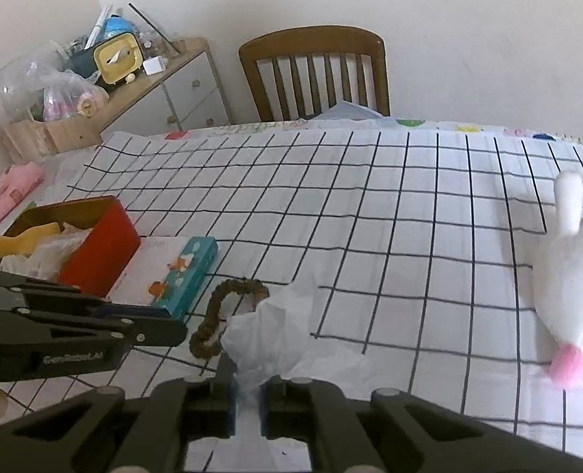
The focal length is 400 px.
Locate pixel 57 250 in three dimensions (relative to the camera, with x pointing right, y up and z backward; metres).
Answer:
(-0.230, -0.010, -0.345)

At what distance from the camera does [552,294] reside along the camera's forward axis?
0.22 meters

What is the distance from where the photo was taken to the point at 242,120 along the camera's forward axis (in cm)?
135.1

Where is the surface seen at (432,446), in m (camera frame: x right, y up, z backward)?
(0.027, -0.037, -0.062)

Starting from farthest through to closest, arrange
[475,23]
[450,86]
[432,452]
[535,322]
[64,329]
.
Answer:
[450,86]
[475,23]
[535,322]
[64,329]
[432,452]

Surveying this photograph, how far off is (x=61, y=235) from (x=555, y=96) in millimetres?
1299

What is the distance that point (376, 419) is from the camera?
80 millimetres

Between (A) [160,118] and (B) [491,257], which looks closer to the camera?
(B) [491,257]

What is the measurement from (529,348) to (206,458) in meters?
0.24

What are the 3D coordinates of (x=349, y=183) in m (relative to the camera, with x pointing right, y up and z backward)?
(0.064, 0.058, -0.436)

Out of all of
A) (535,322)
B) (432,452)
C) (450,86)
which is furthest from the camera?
(450,86)

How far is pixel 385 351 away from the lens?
27.1 cm

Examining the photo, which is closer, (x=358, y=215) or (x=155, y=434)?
(x=155, y=434)

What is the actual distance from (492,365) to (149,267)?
30.7cm

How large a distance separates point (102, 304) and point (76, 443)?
19.7 cm

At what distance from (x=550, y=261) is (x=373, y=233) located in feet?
0.56

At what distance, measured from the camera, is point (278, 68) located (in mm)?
1140

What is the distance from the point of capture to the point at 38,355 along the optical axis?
14.5 centimetres

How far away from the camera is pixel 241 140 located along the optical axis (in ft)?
1.89

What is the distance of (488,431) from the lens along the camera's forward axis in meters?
0.07

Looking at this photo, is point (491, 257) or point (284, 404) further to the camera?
point (491, 257)

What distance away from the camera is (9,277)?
21.6cm

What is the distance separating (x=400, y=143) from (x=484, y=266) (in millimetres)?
222
